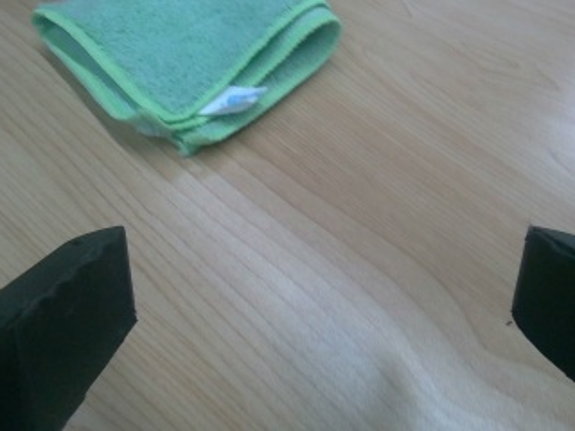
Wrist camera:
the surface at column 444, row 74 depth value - 225 mm
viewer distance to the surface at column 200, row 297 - 154 mm
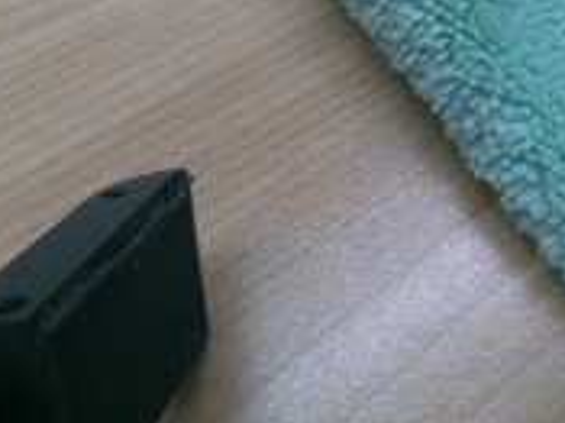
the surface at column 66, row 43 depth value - 132 mm
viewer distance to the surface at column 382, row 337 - 100 mm
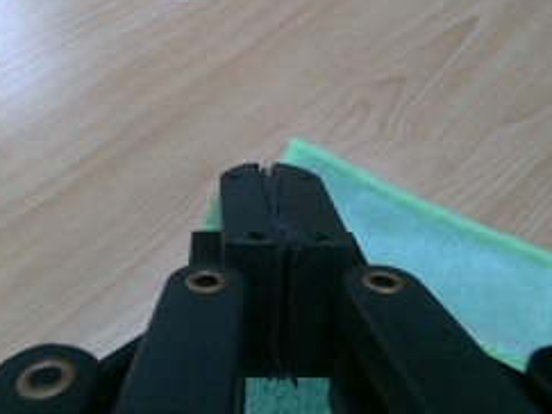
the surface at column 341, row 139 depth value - 221 mm
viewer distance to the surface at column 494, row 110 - 245 mm
